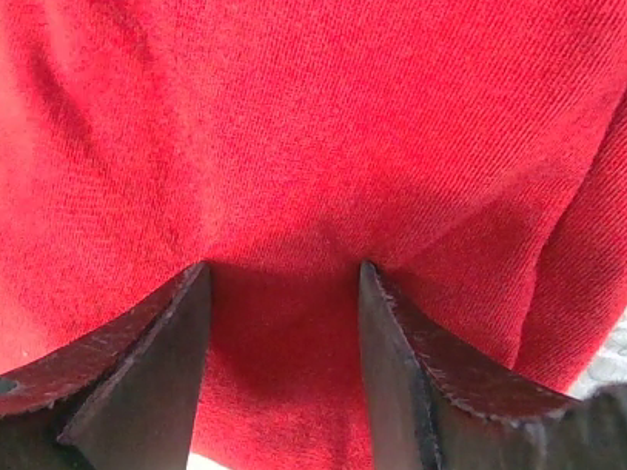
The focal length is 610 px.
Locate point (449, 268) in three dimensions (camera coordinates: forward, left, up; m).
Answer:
(0.131, -0.029, -0.007)

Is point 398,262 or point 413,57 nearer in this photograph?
point 413,57

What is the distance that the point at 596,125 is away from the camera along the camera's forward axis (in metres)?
0.111

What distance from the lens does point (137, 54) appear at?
0.125m

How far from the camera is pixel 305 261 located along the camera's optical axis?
13.6 cm

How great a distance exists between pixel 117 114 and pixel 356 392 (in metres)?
0.087

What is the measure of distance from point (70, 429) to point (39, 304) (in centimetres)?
10.2

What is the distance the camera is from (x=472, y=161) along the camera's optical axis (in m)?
0.114

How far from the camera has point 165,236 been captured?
14.1 cm

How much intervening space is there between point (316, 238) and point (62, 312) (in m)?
0.073

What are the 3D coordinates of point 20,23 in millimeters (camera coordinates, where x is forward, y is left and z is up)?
(127, 63, 45)

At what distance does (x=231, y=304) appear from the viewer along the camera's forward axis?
0.482 feet

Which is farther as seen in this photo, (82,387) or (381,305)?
(381,305)

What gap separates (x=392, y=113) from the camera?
11.5 centimetres

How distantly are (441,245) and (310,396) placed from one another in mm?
54

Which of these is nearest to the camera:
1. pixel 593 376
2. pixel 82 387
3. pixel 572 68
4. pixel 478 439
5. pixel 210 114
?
pixel 478 439

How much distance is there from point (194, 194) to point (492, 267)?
0.066 meters

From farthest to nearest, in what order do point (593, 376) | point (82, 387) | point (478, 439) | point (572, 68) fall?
point (593, 376) → point (572, 68) → point (82, 387) → point (478, 439)

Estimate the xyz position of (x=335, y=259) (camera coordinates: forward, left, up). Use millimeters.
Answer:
(135, -5, -5)

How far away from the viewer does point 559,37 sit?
10.0cm

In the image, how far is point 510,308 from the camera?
13.0 cm

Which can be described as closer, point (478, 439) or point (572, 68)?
point (478, 439)

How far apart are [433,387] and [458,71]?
0.059 meters
